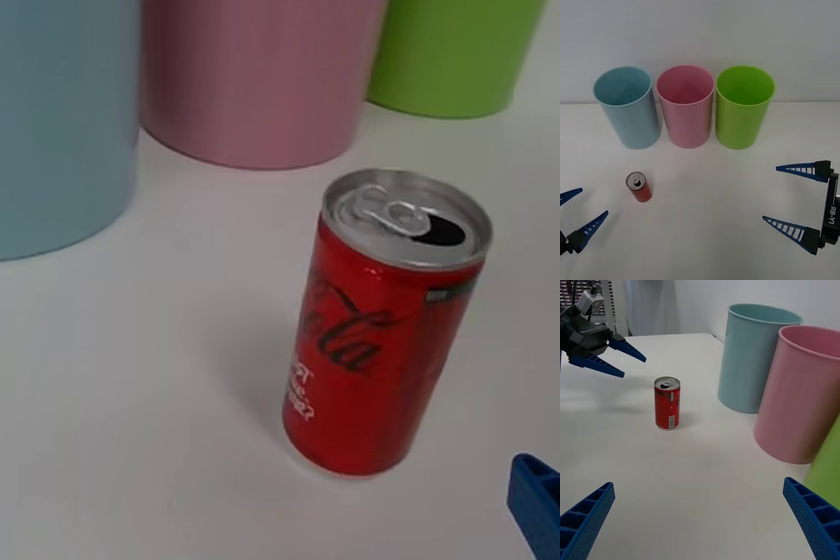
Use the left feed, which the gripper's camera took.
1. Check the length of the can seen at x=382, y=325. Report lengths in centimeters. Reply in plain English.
The object referred to as the can seen at x=382, y=325 is roughly 11.2 cm long.
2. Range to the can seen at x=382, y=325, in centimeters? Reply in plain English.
The depth of the can seen at x=382, y=325 is 21.1 cm.
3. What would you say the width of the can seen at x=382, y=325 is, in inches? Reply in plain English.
The can seen at x=382, y=325 is roughly 2.0 in across.
